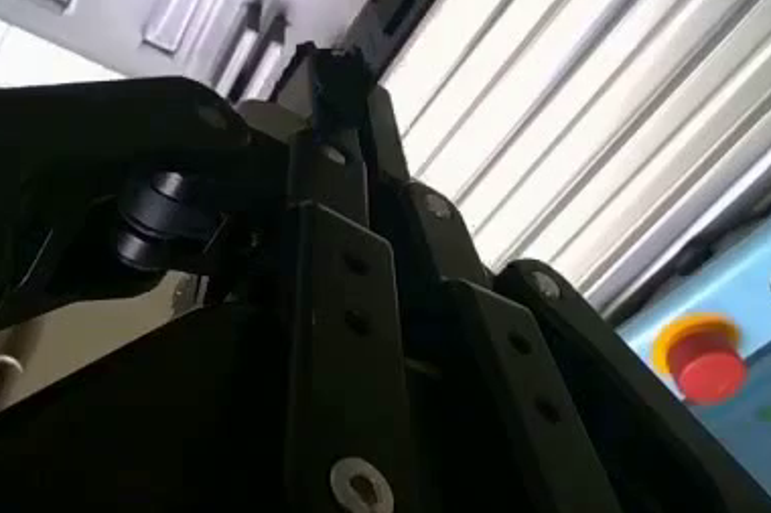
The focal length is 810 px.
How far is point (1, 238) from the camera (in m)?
0.076
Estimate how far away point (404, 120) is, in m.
0.328
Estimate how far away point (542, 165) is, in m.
0.339
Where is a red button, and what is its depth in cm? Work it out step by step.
Position in the image: (707, 368)
Edges: (689, 333), (725, 401)
Span in the image = √((725 − 689)² + (401 − 333)²) = 77 px
Physical span ≈ 3.1 cm
Depth = focal length × physical span ÷ span in the image = 810 × 3.1 ÷ 77 = 32.6 cm
